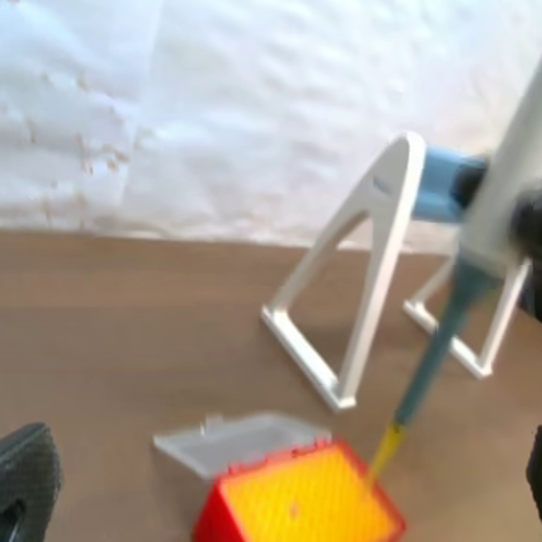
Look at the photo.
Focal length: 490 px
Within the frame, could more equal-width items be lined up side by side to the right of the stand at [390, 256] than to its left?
no
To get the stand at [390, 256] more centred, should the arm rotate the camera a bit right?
yes
